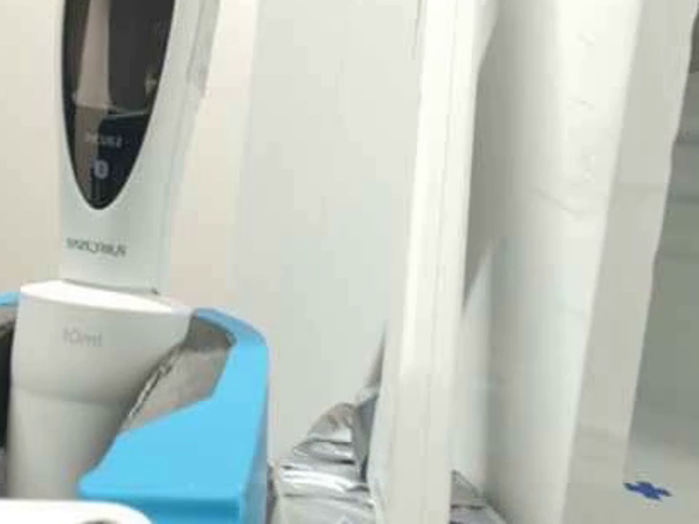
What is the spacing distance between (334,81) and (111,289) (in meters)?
0.352

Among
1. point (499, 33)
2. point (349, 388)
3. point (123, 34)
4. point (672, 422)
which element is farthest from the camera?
point (672, 422)

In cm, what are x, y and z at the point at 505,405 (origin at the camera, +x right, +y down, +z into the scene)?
(6.7, 6.2, 32.0)

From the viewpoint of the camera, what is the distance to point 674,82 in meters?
0.284

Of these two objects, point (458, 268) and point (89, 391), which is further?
point (458, 268)

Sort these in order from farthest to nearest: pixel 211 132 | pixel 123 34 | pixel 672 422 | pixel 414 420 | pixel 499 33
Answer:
pixel 211 132 > pixel 672 422 > pixel 499 33 > pixel 414 420 > pixel 123 34

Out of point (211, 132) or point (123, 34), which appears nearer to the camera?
point (123, 34)

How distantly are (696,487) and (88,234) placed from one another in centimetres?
44.5

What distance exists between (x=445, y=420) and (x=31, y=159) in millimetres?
939

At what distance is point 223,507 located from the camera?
7.5 cm

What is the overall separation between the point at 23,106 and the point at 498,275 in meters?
0.909

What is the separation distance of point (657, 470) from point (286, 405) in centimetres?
23.7

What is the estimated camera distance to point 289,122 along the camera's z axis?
0.502 metres

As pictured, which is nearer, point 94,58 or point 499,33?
point 94,58

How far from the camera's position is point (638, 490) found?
17.23 inches

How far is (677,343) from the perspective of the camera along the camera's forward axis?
22.64 inches

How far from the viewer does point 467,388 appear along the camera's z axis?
0.339 metres

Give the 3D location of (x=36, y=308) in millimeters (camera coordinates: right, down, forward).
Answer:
(-46, 7, 110)

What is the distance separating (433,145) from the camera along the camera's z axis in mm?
264

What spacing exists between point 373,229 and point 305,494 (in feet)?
0.506

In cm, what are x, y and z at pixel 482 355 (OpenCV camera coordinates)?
(5.9, 4.2, 33.1)

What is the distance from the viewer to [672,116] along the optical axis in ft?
0.940

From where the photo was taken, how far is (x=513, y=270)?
0.314 meters
